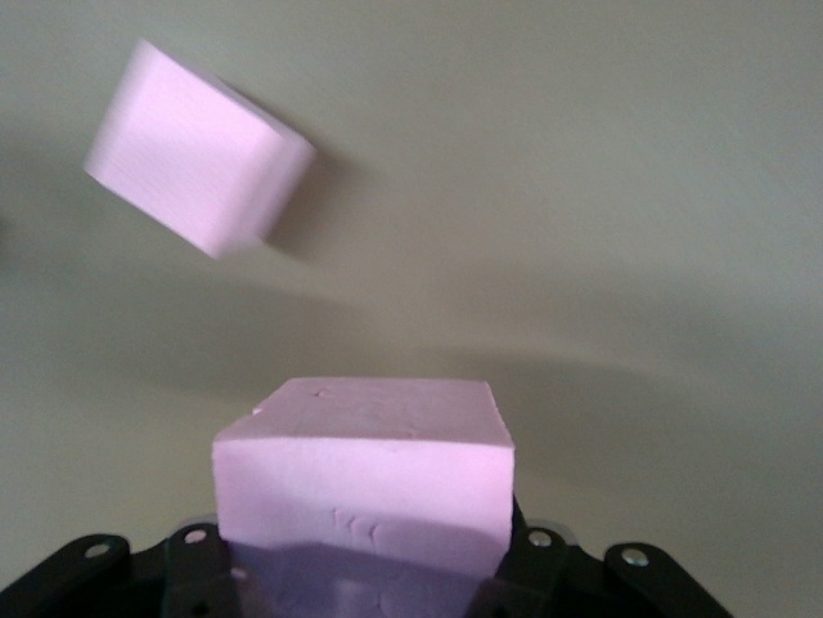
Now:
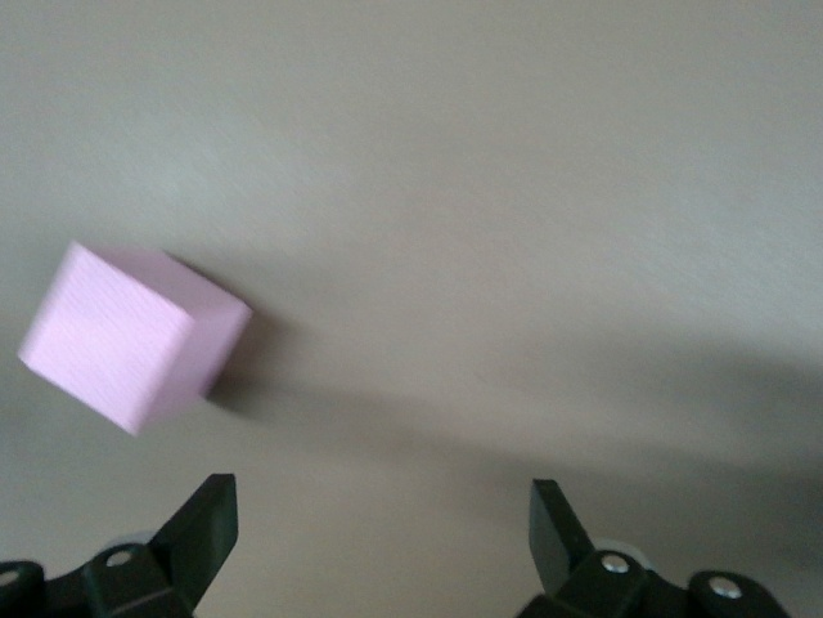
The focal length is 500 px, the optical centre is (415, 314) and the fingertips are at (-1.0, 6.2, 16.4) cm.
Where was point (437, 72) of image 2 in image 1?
out of view
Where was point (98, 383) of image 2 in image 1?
[174, 200]
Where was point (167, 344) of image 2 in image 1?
[250, 162]
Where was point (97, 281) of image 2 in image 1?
[173, 89]
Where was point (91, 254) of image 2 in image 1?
[168, 59]
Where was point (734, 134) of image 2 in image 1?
out of view
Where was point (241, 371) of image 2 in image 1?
[298, 216]
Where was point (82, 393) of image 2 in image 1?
[157, 210]
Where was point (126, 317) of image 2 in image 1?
[205, 130]
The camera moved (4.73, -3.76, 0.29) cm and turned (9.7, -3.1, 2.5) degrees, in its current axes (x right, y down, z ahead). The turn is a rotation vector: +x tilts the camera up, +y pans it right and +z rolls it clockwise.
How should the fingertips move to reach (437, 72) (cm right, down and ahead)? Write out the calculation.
Match in image 1: out of view, so can't triangulate
Depth ≈ 25.0 cm
Right of the camera = (x − centre x) × depth ÷ focal length = (437 − 415) × 25.0 ÷ 500 = 1.1 cm
Down from the camera = (y − centre y) × depth ÷ focal length = (72 − 314) × 25.0 ÷ 500 = -12.1 cm
From the fingertips = (right, down, depth) − fingertips = (1.1, -12.1, 25.0) − (-1.0, 6.2, 16.4) = (2.1, -18.3, 8.6) cm
If I closed now, would that point be between the fingertips? no
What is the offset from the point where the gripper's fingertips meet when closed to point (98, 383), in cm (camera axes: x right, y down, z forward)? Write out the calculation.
Match in image 1: (174, 200)
Lens distortion: small
Without the rotation = (174, 200) rotated by (-9.7, 3.1, -2.5) degrees = (209, 298)
Disparity in x = 209 − 98 = 111 px
Pixels from centre = 209 − 415 = -206 px
Depth = (focal length × move right − pixels from centre × move ahead) ÷ disparity = (500 × 4.73 − (-206) × 0.29) ÷ 111 = (2365 − (-59.74)) ÷ 111 = 2424.74 ÷ 111 = 21.8 cm
Right of the camera ≈ -14.0 cm
Down from the camera ≈ 3.0 cm
From the fingertips = (right, down, depth) − fingertips = (-14.0, 3.0, 21.8) − (-1.0, 6.2, 16.4) = (-13.0, -3.2, 5.4) cm
If I closed now, would that point be between the fingertips? no
